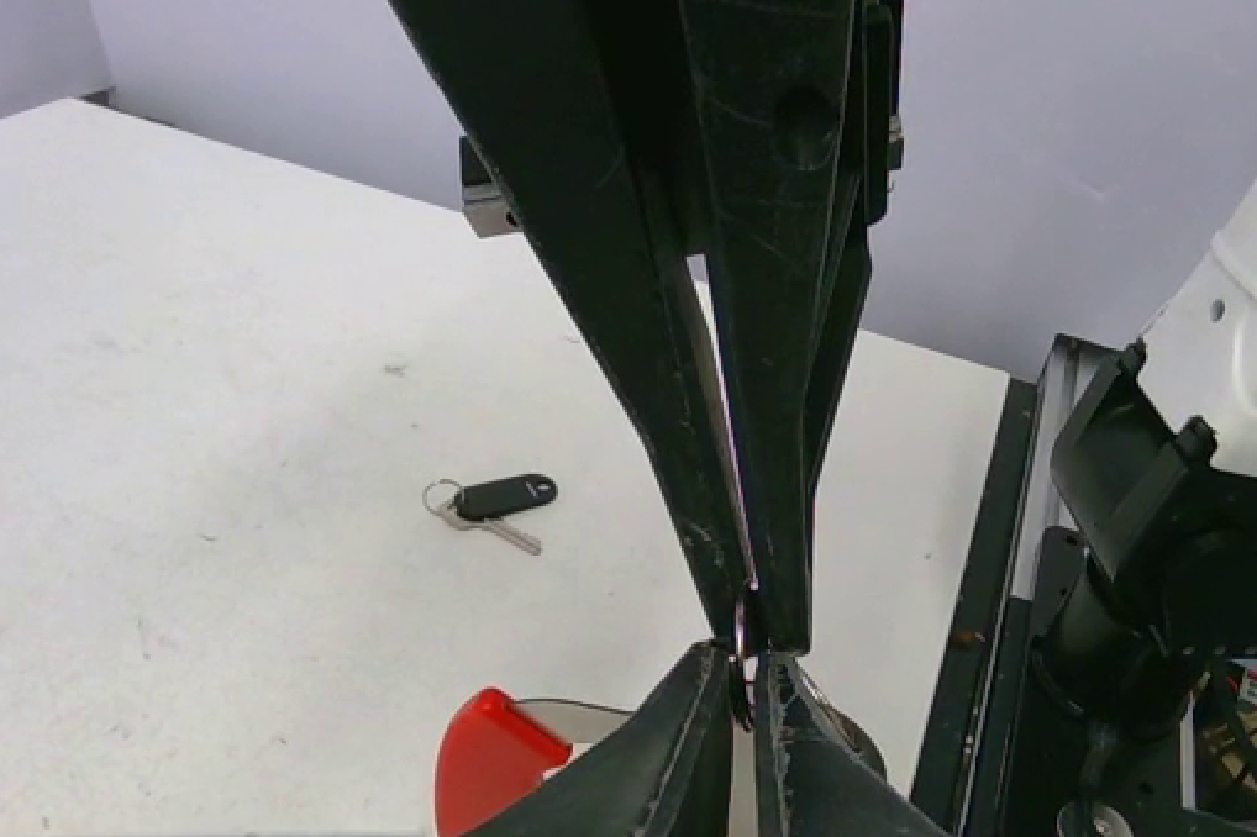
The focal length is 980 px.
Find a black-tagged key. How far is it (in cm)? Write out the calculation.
Pixel: (500, 497)
Edge pixels: (455, 507), (557, 487)
Apparent span = √((557 - 455)² + (507 - 487)²) = 104 px
Actual span ≈ 4.8 cm
Depth = focal length × actual span / apparent span = 980 × 4.8 / 104 = 45.2 cm
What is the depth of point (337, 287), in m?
0.566
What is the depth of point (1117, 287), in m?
0.613
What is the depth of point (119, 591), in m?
0.383
